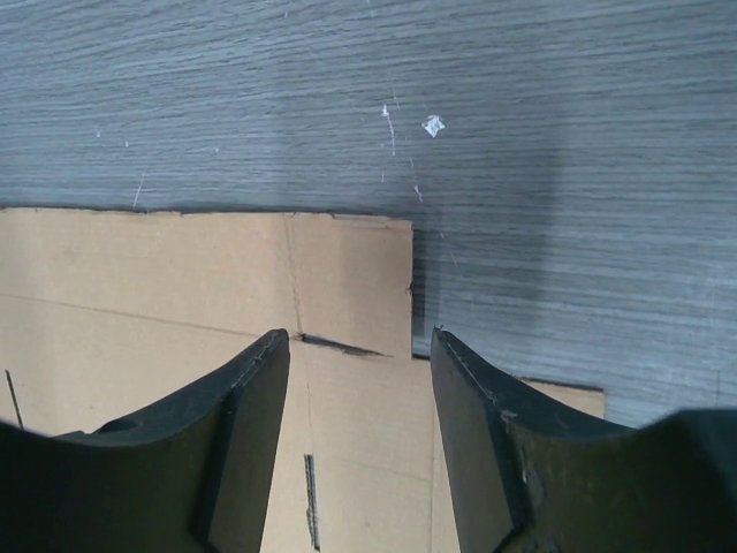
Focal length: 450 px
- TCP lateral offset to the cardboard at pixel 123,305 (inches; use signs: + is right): -5.3
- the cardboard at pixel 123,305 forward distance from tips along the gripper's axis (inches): 2.8
